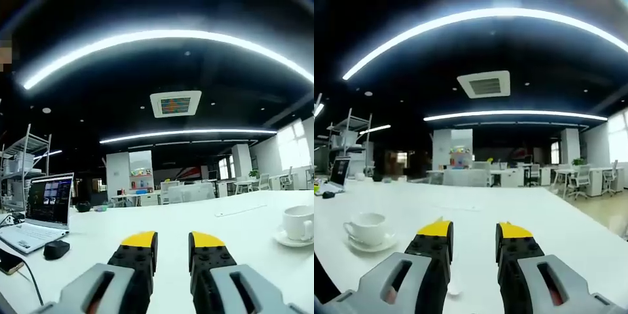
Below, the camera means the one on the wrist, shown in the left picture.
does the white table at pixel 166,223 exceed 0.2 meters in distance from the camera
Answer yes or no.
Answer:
yes
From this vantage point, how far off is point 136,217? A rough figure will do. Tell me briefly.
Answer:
Estimated at 0.7 meters.
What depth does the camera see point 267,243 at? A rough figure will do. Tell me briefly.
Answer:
The camera is 0.2 meters from point 267,243.
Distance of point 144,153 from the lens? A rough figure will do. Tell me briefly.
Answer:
Close to 4.6 meters.
